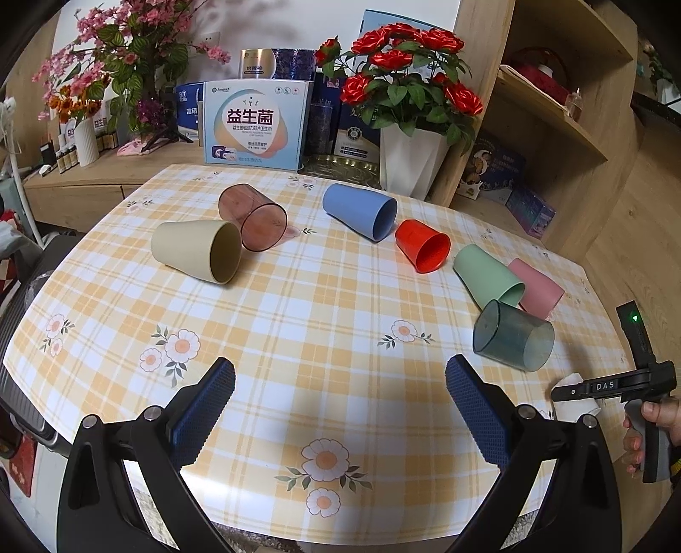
closest to lens, the spot at (370, 254) or the spot at (350, 334) = the spot at (350, 334)
depth separation the spot at (507, 327) to the spot at (166, 126) = 16 in
camera range to the spot at (149, 179) = 21 in
depth to the spot at (436, 494) = 6 in
Euclidean the spot at (350, 334)–the spot at (436, 494) = 7 in
sensor-to-spot at (229, 94) distance = 18 in
